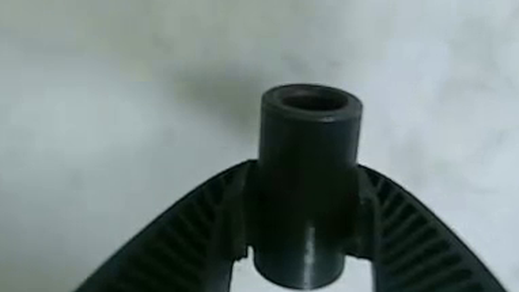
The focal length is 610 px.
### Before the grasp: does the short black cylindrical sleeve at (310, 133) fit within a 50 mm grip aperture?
yes

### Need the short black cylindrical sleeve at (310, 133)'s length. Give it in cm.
4.2

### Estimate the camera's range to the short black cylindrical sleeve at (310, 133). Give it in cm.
11.2

